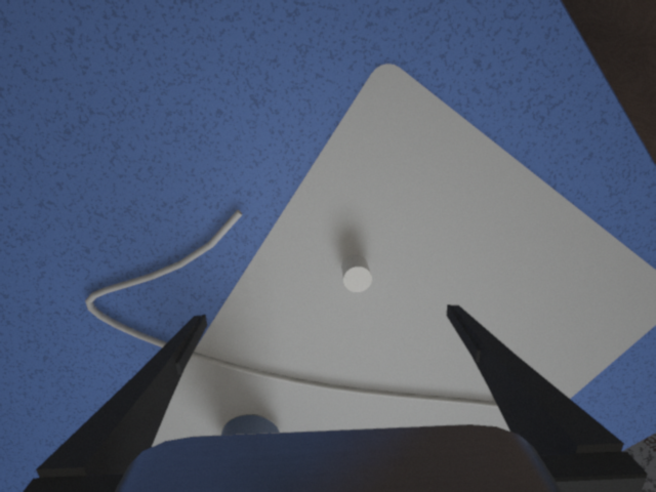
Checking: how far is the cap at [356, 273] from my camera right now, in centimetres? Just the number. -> 24.4
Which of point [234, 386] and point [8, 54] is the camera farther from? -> point [234, 386]
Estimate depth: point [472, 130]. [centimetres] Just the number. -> 23.1
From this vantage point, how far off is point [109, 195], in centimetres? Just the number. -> 24.1
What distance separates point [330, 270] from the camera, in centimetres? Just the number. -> 26.6
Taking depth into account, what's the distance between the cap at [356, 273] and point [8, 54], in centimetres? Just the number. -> 24.7
